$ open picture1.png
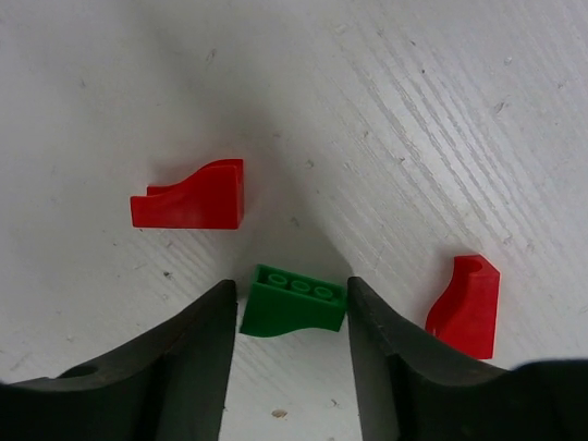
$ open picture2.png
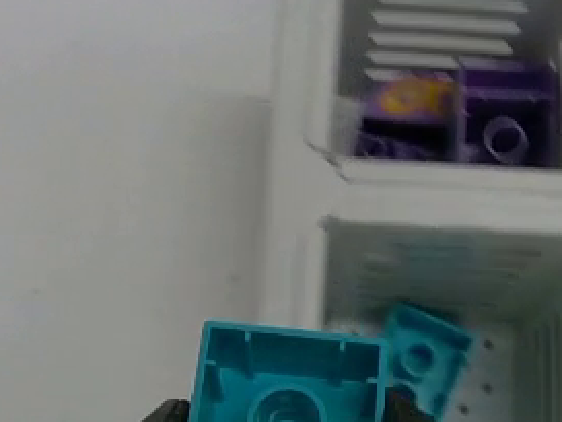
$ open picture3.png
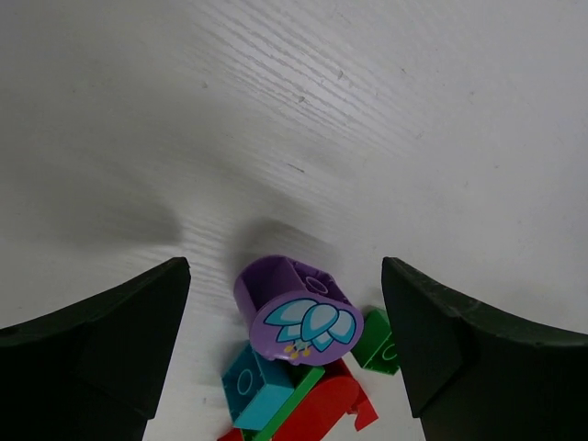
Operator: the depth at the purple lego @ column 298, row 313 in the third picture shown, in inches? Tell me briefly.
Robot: It's roughly 6.4 inches from the lens.
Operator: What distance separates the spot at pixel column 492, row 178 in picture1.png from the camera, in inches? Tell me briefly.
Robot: That's 5.4 inches.
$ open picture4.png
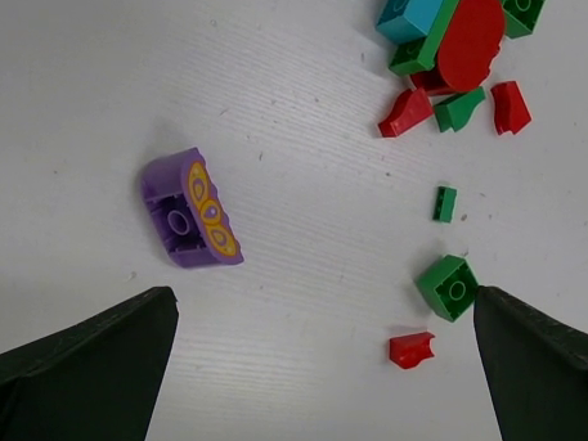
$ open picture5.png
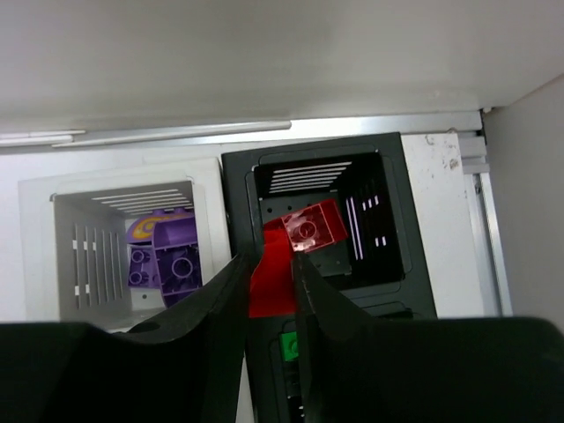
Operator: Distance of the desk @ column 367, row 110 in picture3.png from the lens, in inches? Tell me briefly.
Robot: I'd say 6.4 inches.
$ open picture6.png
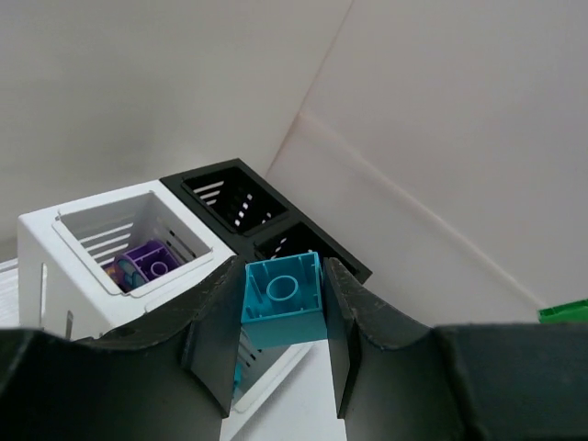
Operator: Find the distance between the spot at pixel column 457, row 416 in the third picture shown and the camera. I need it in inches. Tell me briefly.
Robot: Maybe 3.2 inches.
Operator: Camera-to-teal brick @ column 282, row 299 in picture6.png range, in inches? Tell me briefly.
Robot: I'd say 5.5 inches.
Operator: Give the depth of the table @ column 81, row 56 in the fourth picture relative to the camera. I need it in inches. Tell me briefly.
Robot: 10.0 inches or so.
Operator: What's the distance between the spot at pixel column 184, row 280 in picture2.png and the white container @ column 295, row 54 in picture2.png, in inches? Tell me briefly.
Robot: About 5.6 inches, straight-line.
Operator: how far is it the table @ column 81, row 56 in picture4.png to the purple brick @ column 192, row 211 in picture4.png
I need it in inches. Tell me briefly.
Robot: That's roughly 3.6 inches.
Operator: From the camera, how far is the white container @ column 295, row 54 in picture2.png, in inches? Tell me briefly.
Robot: Close to 9.4 inches.
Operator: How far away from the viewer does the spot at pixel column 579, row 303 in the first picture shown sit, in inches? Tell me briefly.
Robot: The depth is 5.9 inches.
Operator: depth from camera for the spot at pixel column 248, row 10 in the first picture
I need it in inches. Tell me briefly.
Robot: About 5.0 inches from the camera.
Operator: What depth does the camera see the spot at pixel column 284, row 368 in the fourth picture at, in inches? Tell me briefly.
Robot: 12.3 inches.
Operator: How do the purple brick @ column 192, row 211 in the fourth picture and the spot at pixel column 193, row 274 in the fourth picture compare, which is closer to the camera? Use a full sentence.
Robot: The purple brick @ column 192, row 211 in the fourth picture is closer to the camera.
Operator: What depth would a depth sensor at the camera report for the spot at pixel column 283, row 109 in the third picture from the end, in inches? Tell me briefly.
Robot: It's 11.5 inches away.
